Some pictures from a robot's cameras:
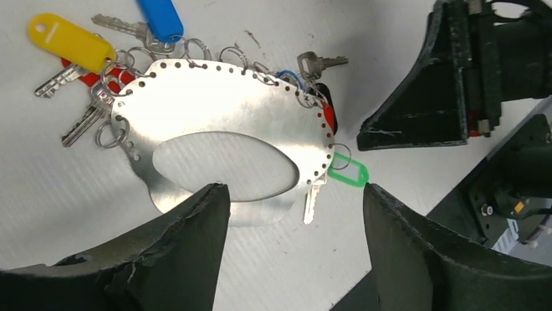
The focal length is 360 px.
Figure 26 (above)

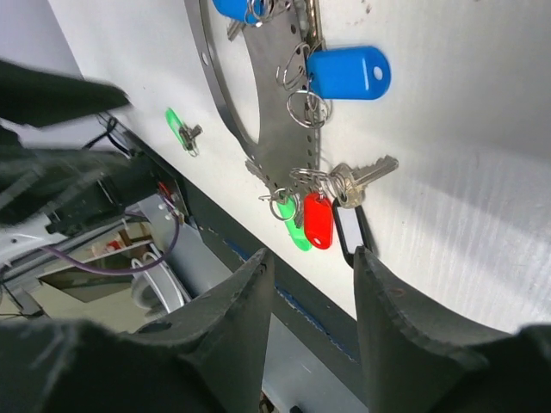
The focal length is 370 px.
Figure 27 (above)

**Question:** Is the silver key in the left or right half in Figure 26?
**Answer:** left

